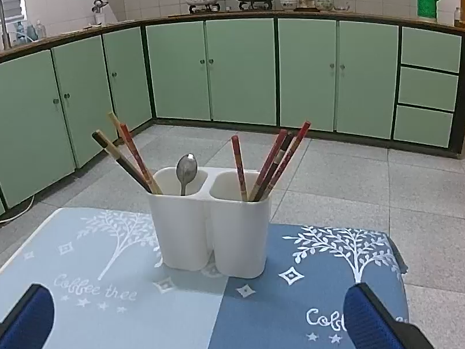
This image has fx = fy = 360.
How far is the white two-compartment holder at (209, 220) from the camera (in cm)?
43.8
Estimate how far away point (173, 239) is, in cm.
45.0
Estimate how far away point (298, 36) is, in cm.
187.3
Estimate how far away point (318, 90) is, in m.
1.987
